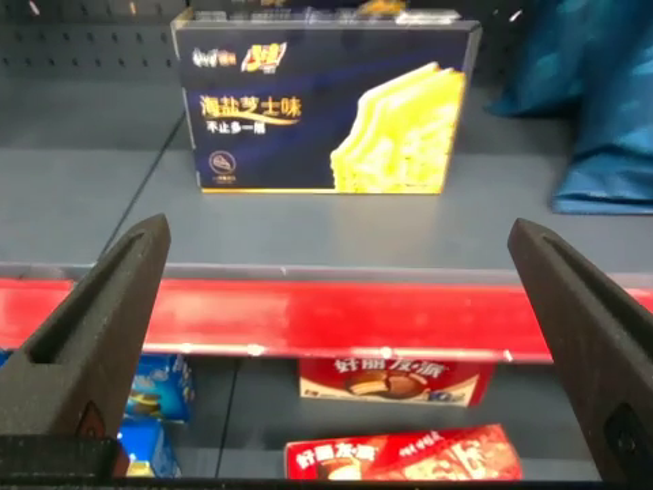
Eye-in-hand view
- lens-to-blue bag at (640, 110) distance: 272 mm.
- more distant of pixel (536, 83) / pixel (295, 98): Pixel (536, 83).
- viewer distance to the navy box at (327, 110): 269 mm.
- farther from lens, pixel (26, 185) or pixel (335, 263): Pixel (26, 185).
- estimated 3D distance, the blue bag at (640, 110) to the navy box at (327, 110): 188 mm.
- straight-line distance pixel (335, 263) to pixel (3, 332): 197 mm.
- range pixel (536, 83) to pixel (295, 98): 237 mm.
